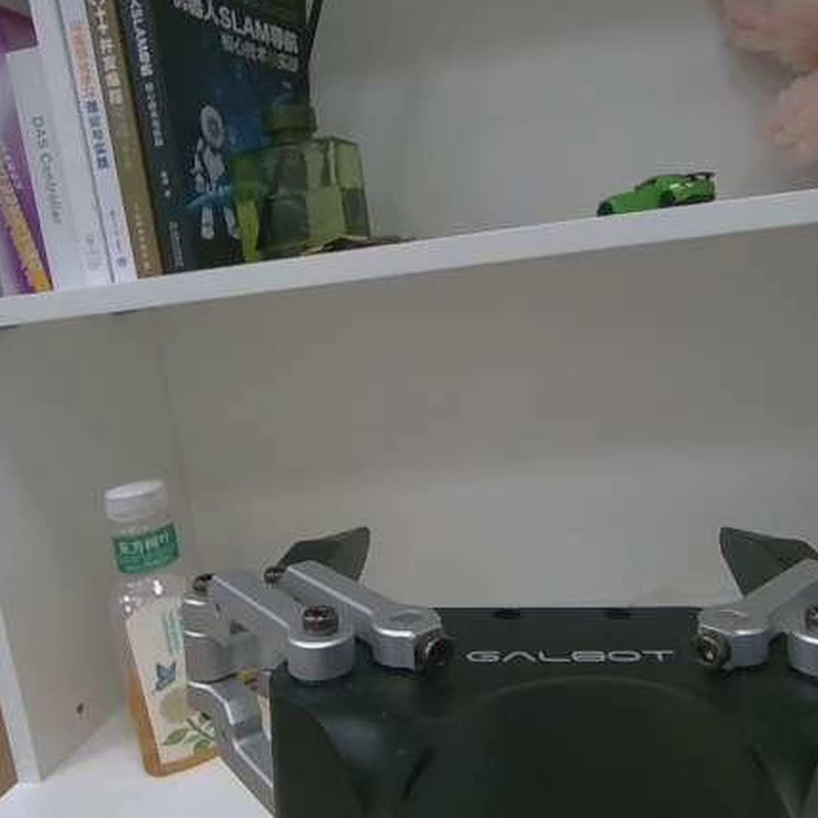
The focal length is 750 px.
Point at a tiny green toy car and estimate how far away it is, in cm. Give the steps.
Location: (658, 192)
Edges: (604, 199), (714, 184)
Apparent span = √((714 - 604)² + (199 - 184)²) = 111 px
True span ≈ 7.3 cm
Distance = focal length · true span / apparent span = 750 · 7.3 / 111 = 49.3 cm
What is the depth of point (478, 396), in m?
0.696
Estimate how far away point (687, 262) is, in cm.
65.3
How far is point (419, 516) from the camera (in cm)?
72.1
